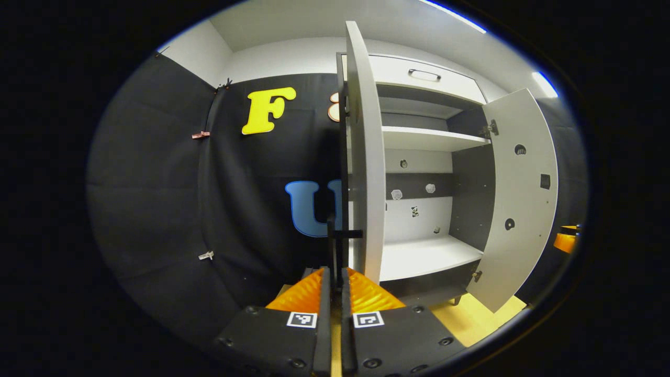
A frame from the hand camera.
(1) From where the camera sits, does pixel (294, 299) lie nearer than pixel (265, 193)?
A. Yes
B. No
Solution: A
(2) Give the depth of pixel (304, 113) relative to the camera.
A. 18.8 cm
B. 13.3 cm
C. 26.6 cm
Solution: A
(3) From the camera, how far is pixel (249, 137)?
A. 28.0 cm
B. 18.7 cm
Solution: B
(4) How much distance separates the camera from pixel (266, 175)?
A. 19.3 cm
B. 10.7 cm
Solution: A
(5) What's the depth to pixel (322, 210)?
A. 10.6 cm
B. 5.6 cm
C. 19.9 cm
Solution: C
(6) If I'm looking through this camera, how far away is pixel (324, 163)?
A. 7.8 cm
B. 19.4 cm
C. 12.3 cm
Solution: B
